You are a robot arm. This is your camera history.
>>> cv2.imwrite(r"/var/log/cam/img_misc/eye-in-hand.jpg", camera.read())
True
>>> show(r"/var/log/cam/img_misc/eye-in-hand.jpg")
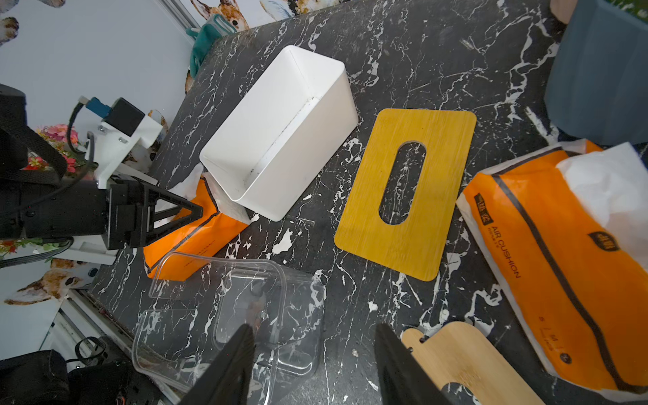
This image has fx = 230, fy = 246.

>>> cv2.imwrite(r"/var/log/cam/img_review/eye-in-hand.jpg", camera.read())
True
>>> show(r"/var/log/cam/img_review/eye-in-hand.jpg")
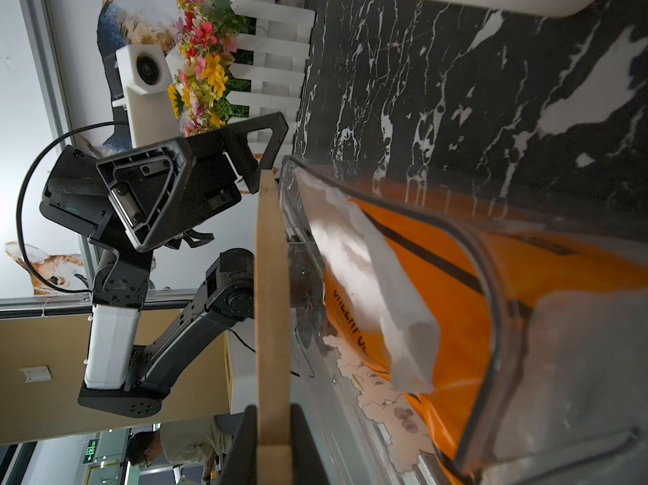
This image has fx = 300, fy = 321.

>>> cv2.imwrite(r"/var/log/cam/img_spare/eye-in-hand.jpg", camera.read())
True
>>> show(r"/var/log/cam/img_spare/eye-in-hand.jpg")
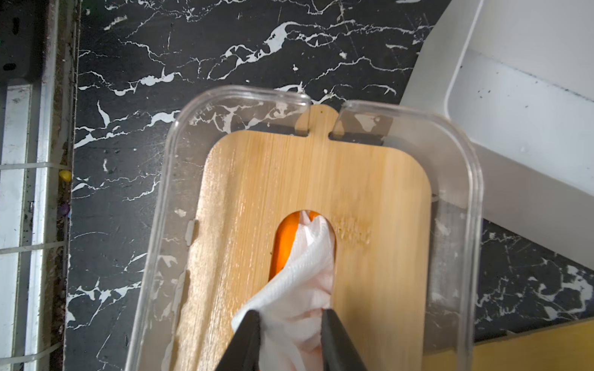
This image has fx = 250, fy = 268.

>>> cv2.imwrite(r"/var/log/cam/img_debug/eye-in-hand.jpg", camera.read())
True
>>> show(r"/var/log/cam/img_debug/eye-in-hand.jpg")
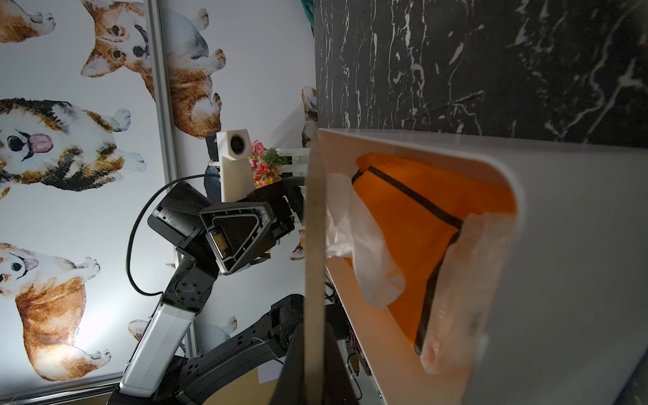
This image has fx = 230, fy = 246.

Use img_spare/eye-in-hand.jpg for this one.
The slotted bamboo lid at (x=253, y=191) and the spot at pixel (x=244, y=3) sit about 184 mm from each other.
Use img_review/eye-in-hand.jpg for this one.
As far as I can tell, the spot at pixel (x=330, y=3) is 391 mm from the camera.
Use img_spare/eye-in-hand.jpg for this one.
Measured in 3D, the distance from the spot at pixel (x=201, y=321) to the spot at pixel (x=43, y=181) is 194 mm.
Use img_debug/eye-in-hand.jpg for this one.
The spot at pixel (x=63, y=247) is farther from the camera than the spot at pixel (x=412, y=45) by 398 mm.
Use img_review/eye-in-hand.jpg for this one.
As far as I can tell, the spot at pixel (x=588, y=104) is 153 mm from the camera.
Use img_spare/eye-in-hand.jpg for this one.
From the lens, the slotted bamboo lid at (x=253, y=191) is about 122 mm away.
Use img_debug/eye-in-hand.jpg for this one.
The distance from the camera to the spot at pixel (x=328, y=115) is 530 mm.
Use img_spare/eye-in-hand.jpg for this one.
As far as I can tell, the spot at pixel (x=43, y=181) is 200 mm from the camera.
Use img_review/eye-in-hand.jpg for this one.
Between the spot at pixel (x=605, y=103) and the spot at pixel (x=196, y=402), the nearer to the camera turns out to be the spot at pixel (x=605, y=103).
